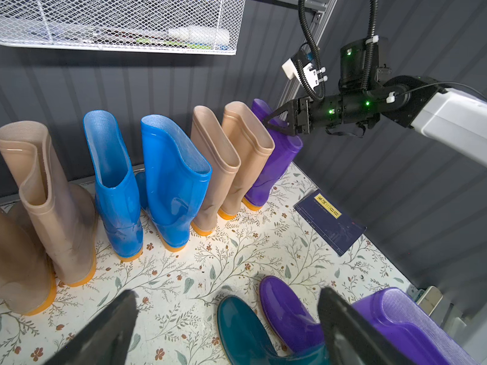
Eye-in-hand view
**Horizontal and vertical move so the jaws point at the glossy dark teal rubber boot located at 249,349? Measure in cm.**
4.0 cm to the right, 31.0 cm down

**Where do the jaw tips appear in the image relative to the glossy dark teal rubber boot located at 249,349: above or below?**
above

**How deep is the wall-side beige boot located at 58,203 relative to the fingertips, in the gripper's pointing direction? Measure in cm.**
15.3 cm

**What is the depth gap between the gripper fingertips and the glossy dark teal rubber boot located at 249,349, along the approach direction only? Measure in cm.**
13.0 cm

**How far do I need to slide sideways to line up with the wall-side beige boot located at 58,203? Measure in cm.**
20.7 cm to the left

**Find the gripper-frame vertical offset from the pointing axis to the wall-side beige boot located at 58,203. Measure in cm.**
4.9 cm down

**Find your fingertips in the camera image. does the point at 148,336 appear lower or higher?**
lower

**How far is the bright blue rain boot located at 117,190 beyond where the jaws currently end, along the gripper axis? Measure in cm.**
16.9 cm

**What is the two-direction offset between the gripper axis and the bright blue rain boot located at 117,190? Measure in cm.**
14.0 cm to the left, 4.1 cm down

